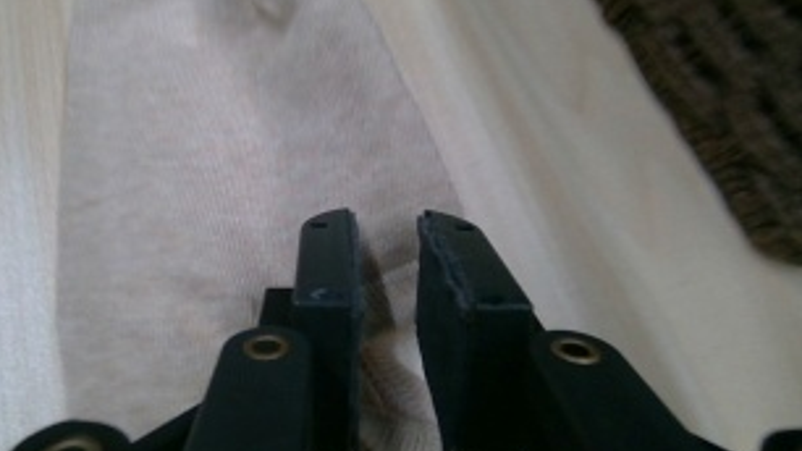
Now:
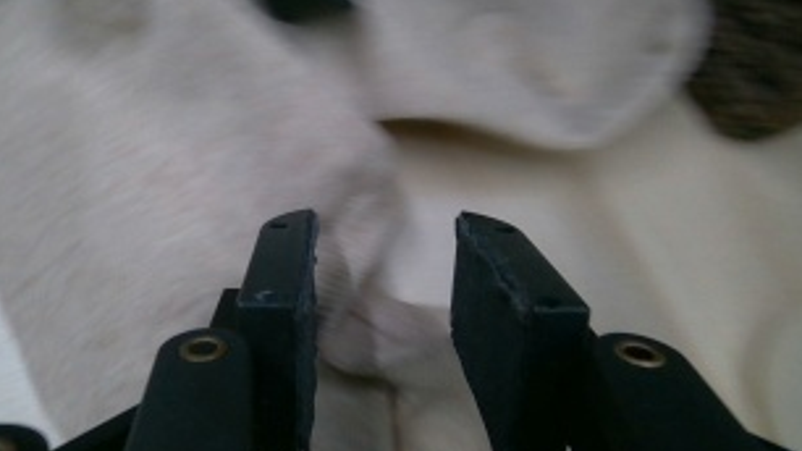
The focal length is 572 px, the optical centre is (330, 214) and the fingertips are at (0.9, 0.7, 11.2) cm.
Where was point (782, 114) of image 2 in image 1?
out of view
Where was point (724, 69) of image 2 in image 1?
[771, 191]
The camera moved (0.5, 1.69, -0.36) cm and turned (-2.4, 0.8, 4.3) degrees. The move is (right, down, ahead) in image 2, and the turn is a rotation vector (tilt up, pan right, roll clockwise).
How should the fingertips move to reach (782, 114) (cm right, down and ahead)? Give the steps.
Match in image 1: out of view, so can't triangulate
Depth ≈ 13.6 cm
Right of the camera ≈ 10.9 cm
Down from the camera ≈ -2.4 cm
From the fingertips = (right, down, depth) − fingertips = (10.9, -2.4, 13.6) − (0.9, 0.7, 11.2) = (10.0, -3.1, 2.4) cm
Between the fingers? no
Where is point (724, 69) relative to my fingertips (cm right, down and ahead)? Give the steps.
Match in image 1: (771, 191)
Lens distortion: small
Without the rotation = (771, 191) rotated by (2.4, -0.8, -4.3) degrees = (756, 135)
Disparity in y = 135 − 69 = 66 px
Pixels from centre = 135 − 214 = -79 px
Depth = (focal length × move down − pixels from centre × move ahead) ÷ disparity = (572 × 1.69 − (-79) × (-0.36)) ÷ 66 = (966.68 − 28.44) ÷ 66 = 938.24 ÷ 66 = 14.2 cm
Right of the camera ≈ 9.9 cm
Down from the camera ≈ -3.7 cm
From the fingertips = (right, down, depth) − fingertips = (9.9, -3.7, 14.2) − (0.9, 0.7, 11.2) = (9.0, -4.4, 3.0) cm
Between the fingers? no
